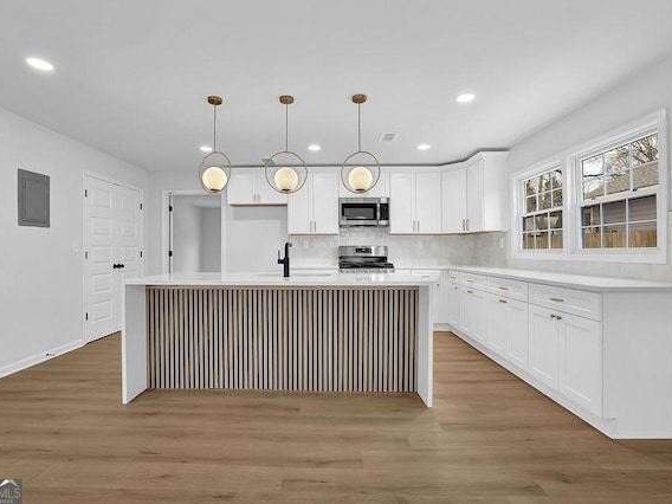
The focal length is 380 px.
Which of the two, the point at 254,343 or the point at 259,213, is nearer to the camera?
the point at 254,343

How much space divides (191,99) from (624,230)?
3752 mm

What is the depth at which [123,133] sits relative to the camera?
4101 mm

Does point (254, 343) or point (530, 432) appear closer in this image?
point (530, 432)

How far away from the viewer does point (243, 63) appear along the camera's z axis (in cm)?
260

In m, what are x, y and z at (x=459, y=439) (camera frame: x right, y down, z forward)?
(0.75, 1.13, 2.31)

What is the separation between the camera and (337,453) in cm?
212

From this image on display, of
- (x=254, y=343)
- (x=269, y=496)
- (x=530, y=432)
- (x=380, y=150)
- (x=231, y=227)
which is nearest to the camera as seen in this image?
(x=269, y=496)

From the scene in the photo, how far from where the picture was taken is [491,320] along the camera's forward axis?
3895mm

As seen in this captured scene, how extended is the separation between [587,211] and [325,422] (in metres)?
3.03

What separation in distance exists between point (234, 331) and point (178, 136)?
8.09 feet

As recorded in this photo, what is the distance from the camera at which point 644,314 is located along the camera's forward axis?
2338mm

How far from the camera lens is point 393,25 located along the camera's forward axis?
7.26 ft

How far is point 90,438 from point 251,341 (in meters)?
1.22

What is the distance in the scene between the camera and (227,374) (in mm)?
3106

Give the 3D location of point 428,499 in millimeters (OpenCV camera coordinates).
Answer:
(424, 1136, 1747)

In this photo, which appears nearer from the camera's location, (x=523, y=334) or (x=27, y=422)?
(x=27, y=422)

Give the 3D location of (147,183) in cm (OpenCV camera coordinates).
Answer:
(-304, -109, 600)

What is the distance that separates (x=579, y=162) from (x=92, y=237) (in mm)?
5458

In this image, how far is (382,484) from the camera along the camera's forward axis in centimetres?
185

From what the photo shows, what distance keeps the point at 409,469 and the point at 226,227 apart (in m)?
4.84

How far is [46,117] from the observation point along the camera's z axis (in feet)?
11.9

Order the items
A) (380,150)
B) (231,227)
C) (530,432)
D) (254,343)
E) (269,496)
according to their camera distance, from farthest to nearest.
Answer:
(231,227), (380,150), (254,343), (530,432), (269,496)
